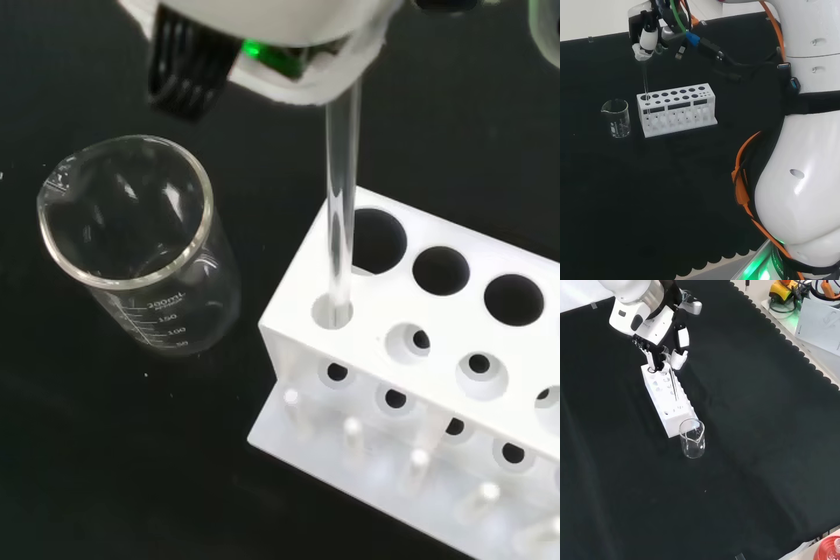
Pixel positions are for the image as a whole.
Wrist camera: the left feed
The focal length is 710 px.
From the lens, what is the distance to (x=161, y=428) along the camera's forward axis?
1.127 ft

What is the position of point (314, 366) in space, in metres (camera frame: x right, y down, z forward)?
(0.017, 0.041, 0.342)

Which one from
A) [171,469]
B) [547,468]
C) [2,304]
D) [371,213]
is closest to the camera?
[371,213]

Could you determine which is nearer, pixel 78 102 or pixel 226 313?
pixel 226 313

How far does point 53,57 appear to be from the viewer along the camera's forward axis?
443 mm

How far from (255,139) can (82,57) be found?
0.125m

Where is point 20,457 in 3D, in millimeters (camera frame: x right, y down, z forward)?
(-123, 85, 345)

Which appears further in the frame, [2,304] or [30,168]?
[30,168]

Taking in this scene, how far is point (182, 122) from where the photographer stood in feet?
1.363

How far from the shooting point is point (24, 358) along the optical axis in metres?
0.365

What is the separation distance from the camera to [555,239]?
0.363 meters

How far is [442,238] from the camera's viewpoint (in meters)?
0.277

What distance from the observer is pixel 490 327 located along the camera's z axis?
0.854ft

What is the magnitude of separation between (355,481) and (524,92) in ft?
0.775

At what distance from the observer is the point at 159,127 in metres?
0.415

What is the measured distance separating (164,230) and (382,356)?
140mm

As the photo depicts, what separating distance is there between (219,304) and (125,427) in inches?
3.01
